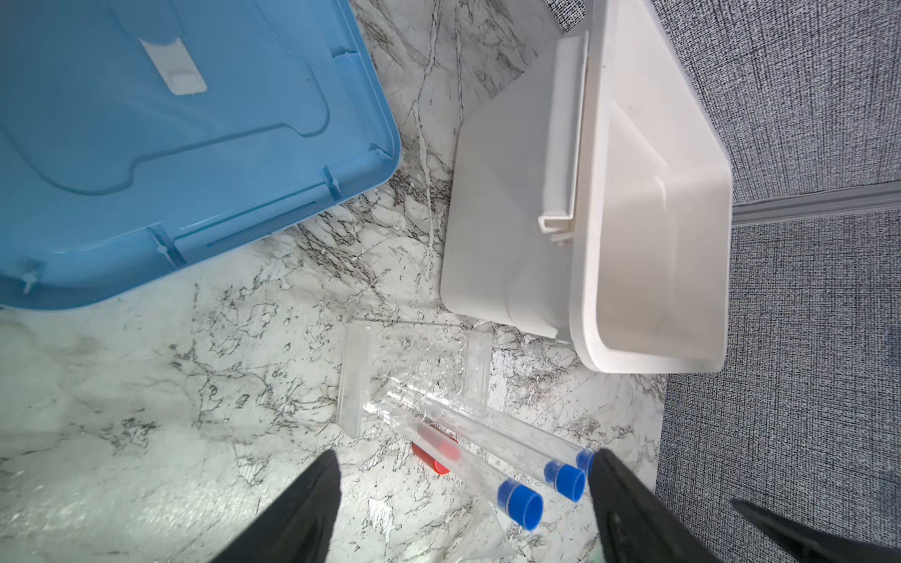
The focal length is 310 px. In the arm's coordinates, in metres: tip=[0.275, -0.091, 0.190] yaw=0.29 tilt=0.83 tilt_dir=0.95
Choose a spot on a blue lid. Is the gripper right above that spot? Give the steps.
Blue lid: at (521, 501)
Where the gripper would land: (298, 364)
Error right in the image ≈ 0.059 m
Error up in the image ≈ -0.045 m
Image right, in the arm's axes = (cos(yaw), sin(yaw)) = (cos(0.29), sin(0.29)) = (0.958, 0.286)
Image up, in the arm's axes = (-sin(yaw), cos(yaw)) = (-0.286, 0.958)
Move = error right * image right + error up * image up = 0.059 * (0.958, 0.286) + (-0.045) * (-0.286, 0.958) = (0.069, -0.026) m
Target = tip + move = (0.275, -0.091) + (0.069, -0.026) = (0.344, -0.117) m
Length of the move = sqrt(0.069^2 + (-0.026)^2) = 0.074 m
Lined up (within 0.02 m)? 0.074 >= 0.02, so no
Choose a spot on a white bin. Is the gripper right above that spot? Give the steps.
White bin: at (589, 224)
Where the gripper would land: (298, 364)
Error right in the image ≈ 0.099 m
Error up in the image ≈ 0.083 m
Image right, in the arm's axes = (cos(yaw), sin(yaw)) = (cos(0.29), sin(0.29)) = (0.958, 0.286)
Image up, in the arm's axes = (-sin(yaw), cos(yaw)) = (-0.286, 0.958)
Move = error right * image right + error up * image up = 0.099 * (0.958, 0.286) + 0.083 * (-0.286, 0.958) = (0.071, 0.108) m
Target = tip + move = (0.275, -0.091) + (0.071, 0.108) = (0.346, 0.017) m
Length of the move = sqrt(0.071^2 + 0.108^2) = 0.129 m
Lined up (within 0.02 m)? 0.129 >= 0.02, so no
